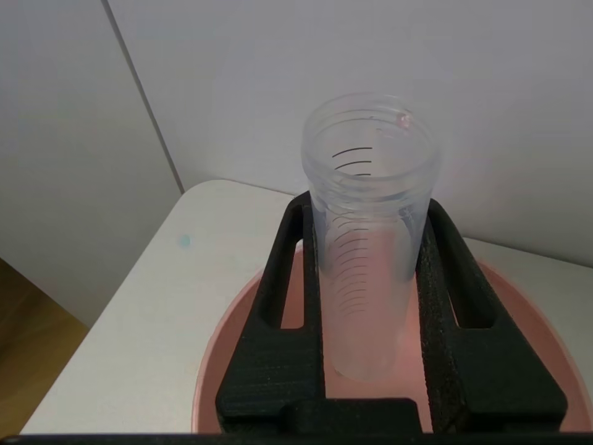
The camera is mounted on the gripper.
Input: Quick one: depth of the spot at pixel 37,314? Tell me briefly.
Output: It's about 44.0 inches away.
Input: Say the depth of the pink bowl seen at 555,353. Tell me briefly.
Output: 6.1 inches or so.
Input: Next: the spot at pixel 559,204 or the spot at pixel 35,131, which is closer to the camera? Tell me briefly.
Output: The spot at pixel 559,204.
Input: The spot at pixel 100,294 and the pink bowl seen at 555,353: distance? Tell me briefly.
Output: I get 26.7 inches.
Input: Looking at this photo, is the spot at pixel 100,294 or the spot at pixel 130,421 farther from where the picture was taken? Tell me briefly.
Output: The spot at pixel 100,294 is further.
